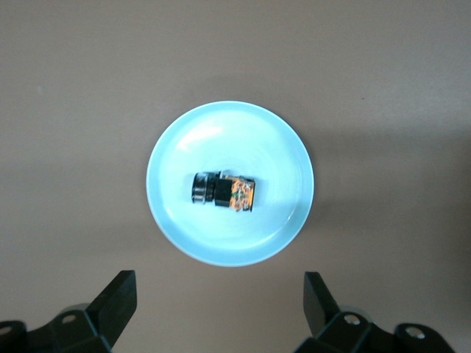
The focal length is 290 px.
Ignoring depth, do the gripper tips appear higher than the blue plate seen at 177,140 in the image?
no
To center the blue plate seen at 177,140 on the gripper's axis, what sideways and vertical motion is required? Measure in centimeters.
left: 5.7, up: 9.2
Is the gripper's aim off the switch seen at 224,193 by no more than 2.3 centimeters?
no
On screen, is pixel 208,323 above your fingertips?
no
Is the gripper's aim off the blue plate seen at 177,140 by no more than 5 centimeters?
no
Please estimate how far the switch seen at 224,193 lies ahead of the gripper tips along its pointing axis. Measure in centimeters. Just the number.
14.5
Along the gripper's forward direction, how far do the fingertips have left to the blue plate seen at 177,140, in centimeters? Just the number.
16.2
